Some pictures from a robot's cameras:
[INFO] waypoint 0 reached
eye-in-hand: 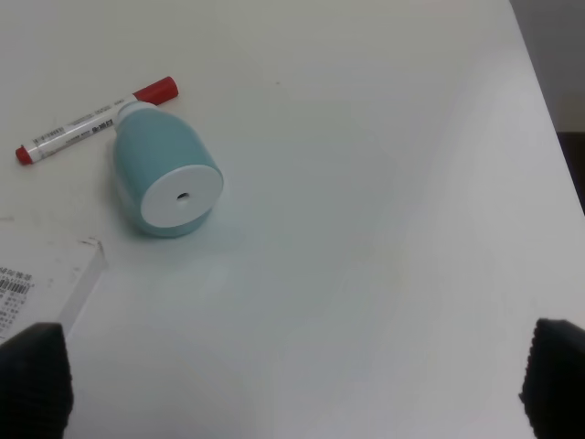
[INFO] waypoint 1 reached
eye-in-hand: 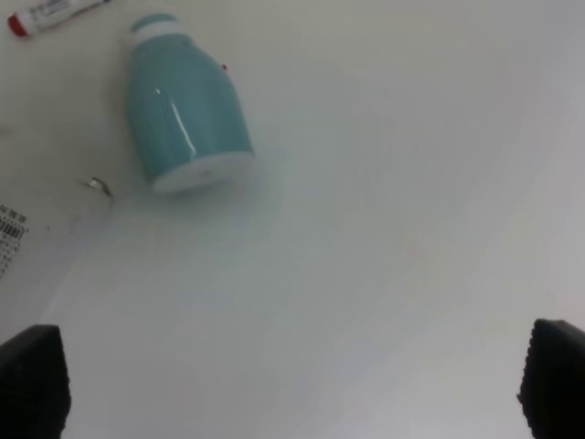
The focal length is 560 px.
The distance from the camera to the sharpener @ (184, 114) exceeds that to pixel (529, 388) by 16.4 centimeters.
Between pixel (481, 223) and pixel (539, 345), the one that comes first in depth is pixel (539, 345).
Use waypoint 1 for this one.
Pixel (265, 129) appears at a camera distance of 38.0 centimeters.
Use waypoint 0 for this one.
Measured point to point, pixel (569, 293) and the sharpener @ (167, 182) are 30.0 centimeters apart.
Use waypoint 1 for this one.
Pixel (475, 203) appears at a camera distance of 38.3 centimeters.
